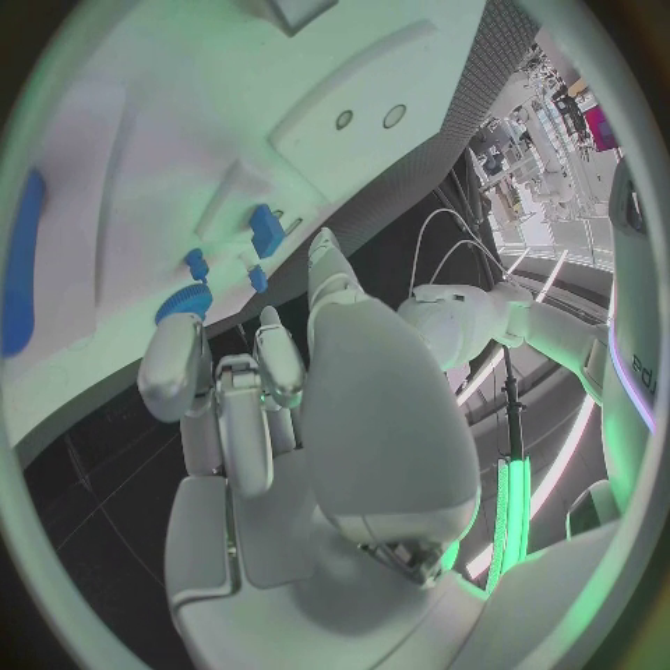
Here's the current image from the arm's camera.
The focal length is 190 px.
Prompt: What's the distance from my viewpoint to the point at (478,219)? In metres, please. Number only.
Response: 0.480

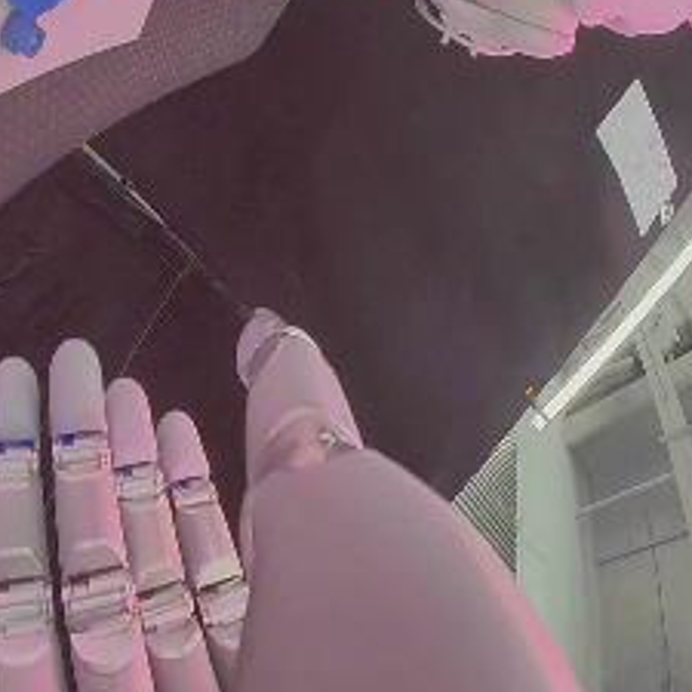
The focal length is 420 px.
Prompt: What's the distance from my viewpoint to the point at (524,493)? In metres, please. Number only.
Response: 2.010

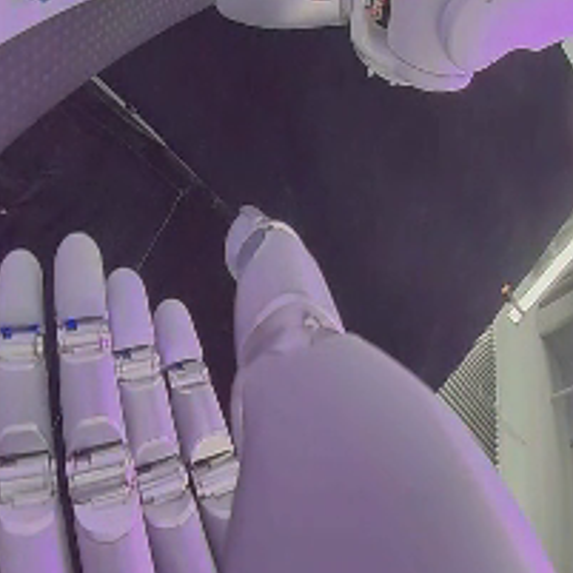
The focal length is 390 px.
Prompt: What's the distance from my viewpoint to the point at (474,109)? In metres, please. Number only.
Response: 0.977

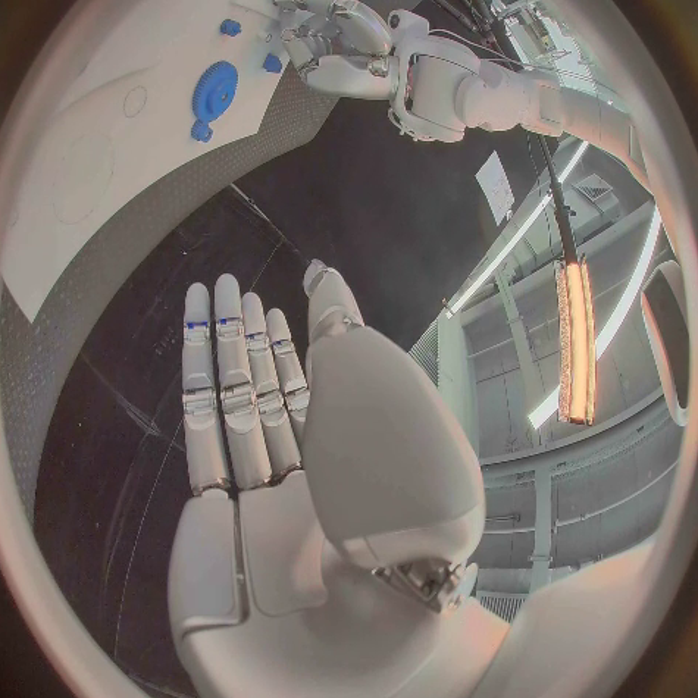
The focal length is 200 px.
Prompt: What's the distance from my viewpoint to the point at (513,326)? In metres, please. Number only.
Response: 1.973

